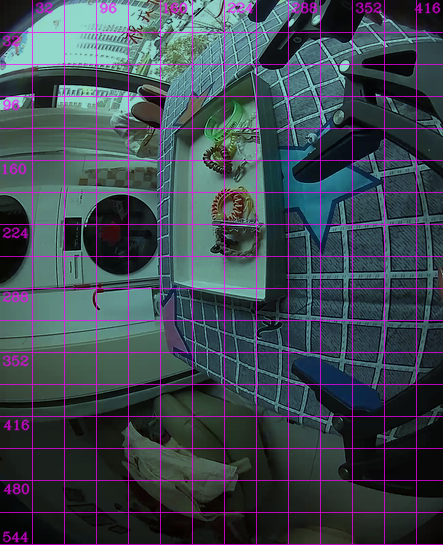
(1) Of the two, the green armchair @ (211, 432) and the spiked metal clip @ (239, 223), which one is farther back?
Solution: The green armchair
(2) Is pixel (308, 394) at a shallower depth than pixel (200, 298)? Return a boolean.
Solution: True
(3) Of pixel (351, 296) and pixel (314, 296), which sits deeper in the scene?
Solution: Pixel (314, 296)
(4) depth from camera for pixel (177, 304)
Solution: 42.1 cm
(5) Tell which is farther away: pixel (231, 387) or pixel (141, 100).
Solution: Pixel (141, 100)
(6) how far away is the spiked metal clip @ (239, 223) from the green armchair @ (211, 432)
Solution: 89.5 cm
